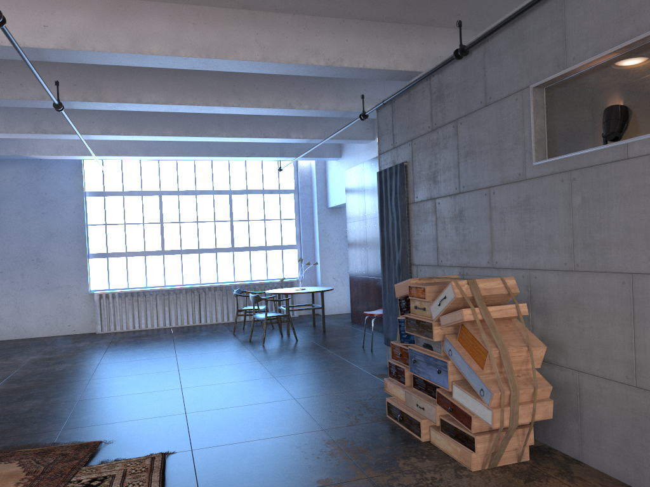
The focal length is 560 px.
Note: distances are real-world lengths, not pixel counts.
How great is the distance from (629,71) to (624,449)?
2369 mm

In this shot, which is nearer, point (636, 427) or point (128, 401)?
point (636, 427)

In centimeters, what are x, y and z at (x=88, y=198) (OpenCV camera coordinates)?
(-554, -123, 1196)

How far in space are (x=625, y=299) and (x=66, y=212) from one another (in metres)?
11.3

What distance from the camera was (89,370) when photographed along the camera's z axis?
7.93 metres

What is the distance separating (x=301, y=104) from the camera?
7633 millimetres

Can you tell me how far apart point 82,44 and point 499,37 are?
12.1 feet

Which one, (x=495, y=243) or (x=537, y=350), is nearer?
(x=537, y=350)

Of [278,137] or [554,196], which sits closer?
[554,196]

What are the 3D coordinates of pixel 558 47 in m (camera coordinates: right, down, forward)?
(1.47, -1.46, 3.93)

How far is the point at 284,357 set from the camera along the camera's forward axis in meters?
8.21

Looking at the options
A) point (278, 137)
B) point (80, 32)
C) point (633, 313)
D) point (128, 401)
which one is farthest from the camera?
point (278, 137)

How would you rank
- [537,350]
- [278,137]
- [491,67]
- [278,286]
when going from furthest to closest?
[278,286]
[278,137]
[491,67]
[537,350]

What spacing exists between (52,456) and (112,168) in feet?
29.1

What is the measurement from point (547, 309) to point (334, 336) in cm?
609

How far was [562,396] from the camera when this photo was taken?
4.07 metres

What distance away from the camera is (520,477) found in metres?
3.71

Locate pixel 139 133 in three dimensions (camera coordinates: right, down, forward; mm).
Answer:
(-3297, -1924, 8836)

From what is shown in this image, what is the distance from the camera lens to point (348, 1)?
216 inches

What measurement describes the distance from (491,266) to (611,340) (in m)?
1.41

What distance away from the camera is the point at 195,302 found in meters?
12.3

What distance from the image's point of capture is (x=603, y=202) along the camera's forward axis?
3.60 metres

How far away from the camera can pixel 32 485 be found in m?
3.88
